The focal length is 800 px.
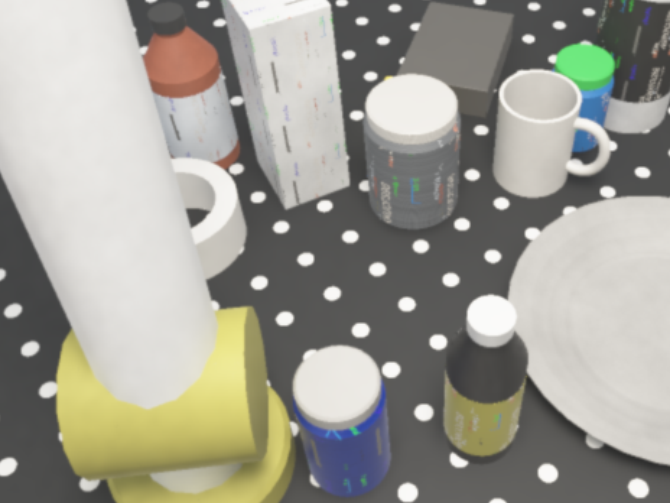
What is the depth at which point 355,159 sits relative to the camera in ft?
2.66

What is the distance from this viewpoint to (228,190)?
2.391ft

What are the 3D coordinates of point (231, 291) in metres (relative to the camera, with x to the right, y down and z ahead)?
(-0.089, 0.035, 0.716)

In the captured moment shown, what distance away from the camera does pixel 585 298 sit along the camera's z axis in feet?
2.20

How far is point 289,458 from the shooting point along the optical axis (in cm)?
58.3

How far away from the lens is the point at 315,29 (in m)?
0.64

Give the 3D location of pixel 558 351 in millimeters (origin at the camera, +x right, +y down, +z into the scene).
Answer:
(181, 82, 632)

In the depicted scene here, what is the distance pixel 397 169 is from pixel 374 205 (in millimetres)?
72

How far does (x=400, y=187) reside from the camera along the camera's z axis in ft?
2.28

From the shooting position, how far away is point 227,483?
56.4cm

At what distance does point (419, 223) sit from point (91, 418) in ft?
1.15

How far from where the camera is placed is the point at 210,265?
0.72 m
